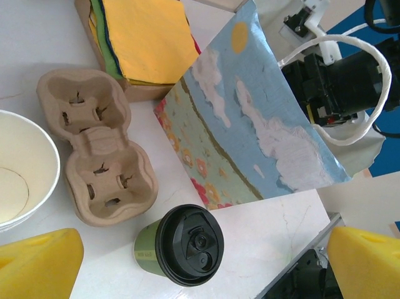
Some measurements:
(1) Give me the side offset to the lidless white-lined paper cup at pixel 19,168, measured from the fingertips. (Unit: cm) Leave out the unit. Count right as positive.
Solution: -19.1
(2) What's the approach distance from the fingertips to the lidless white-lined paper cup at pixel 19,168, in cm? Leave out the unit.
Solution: 14.8
